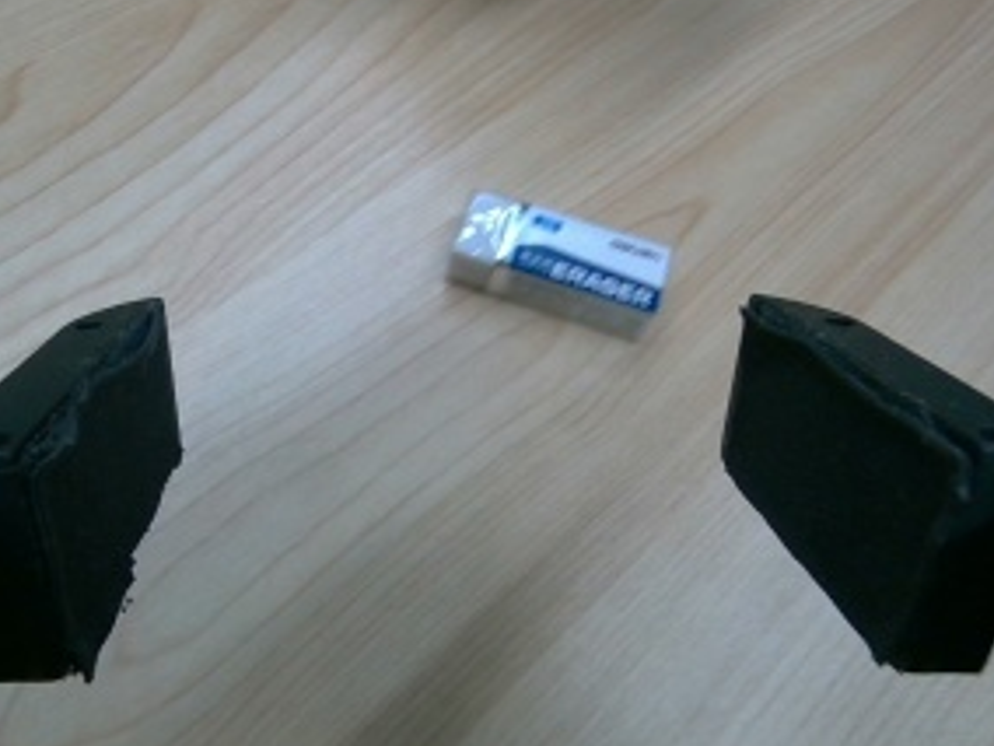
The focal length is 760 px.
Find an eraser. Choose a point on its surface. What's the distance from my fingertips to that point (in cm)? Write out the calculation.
Where the fingertips would meet: at (470, 378), depth ≈ 11.2 cm
Eraser: at (586, 271), depth ≈ 15.1 cm
Forward = object depth - fingertip depth = 15.1 - 11.2 = 3.9 cm
Right of the fingertips ≈ 2.7 cm
Down from the fingertips ≈ -2.1 cm
Distance = √(forward² + right² + down²) = √(3.9² + 2.7² + (-2.1)²) = 5.2 cm
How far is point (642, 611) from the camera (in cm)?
13.4
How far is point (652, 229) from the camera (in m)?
0.173
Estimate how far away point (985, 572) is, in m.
0.068
